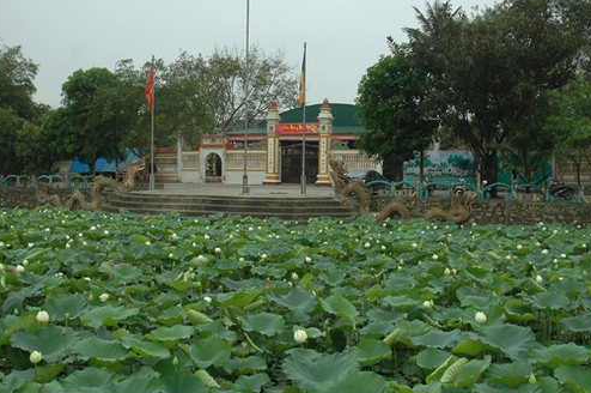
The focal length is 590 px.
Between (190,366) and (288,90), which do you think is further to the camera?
(288,90)

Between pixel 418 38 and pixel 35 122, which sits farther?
pixel 35 122

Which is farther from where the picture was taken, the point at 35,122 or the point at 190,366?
the point at 35,122

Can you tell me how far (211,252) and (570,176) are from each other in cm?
1791

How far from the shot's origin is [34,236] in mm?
6868

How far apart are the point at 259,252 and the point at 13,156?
21722 mm

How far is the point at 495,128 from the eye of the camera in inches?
671

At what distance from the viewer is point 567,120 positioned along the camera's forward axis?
1396 centimetres

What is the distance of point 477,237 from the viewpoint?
7836 mm

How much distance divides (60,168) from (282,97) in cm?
1240

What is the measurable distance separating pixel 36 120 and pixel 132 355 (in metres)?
27.4

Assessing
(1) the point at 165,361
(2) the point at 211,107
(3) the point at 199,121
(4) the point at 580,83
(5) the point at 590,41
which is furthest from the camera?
(2) the point at 211,107

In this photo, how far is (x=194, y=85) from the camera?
80.8 ft

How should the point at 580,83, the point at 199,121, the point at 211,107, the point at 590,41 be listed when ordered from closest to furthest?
1. the point at 580,83
2. the point at 590,41
3. the point at 199,121
4. the point at 211,107

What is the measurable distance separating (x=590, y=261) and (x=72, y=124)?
2090 centimetres

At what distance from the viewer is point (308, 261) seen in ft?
18.0

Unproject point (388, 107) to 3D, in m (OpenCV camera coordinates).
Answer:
(2.86, -2.74, 18.29)

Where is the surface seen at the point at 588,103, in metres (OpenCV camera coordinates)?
(7.04, -2.23, 14.27)

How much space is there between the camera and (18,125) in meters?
24.1

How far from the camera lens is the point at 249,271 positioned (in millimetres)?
5571

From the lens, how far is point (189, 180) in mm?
28626

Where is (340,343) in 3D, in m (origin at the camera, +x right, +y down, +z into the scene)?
(0.26, 0.83, 3.33)

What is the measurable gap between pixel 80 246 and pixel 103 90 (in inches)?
683
